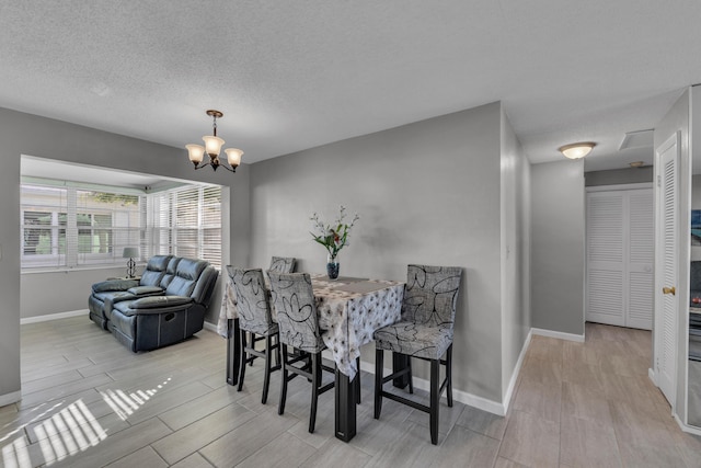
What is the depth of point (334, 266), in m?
3.05
